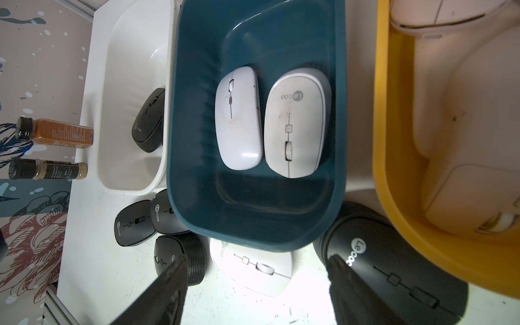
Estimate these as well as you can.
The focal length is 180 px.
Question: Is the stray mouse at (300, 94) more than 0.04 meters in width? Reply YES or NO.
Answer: YES

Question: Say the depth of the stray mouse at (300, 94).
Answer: It's about 0.158 meters away.

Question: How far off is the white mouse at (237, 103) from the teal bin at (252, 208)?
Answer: roughly 0.108 meters

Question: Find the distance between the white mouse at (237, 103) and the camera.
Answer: The white mouse at (237, 103) sits about 0.197 meters away.

